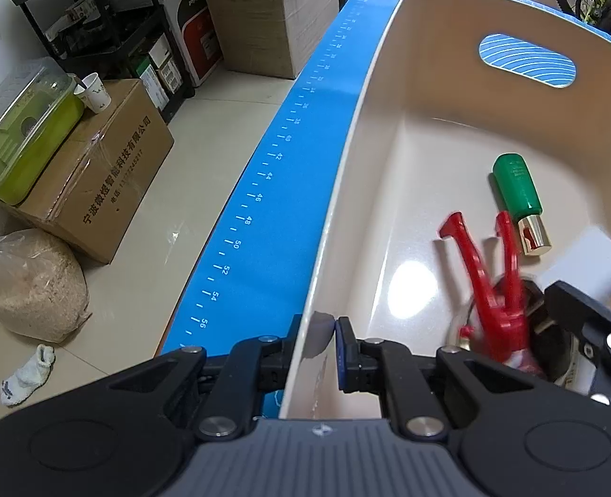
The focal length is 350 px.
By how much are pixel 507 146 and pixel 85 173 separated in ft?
2.42

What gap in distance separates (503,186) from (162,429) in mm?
251

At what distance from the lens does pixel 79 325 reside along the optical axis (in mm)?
714

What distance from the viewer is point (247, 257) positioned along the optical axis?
237mm

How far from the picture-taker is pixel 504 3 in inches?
6.65

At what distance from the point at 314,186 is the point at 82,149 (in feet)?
2.07

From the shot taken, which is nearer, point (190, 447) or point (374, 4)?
point (190, 447)

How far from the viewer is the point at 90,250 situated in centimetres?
70.2

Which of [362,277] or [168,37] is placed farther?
[168,37]

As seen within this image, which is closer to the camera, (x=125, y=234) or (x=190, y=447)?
(x=190, y=447)

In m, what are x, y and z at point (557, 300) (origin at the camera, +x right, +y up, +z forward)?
(0.101, -0.022, 0.115)

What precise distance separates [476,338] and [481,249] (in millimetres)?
65

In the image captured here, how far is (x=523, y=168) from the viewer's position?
218 mm

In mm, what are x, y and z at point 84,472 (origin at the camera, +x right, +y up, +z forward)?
(-38, -38, 42)

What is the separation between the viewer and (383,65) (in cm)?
15.0

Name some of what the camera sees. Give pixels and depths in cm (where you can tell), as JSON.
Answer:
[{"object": "white USB charger cube", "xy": [592, 262]}, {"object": "red clamp", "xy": [507, 324], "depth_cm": 16.4}, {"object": "gold cap", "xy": [534, 235], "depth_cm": 20.0}, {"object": "beige bin", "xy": [370, 86], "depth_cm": 13.4}]

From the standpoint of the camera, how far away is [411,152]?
0.26m

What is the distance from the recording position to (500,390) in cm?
6.7
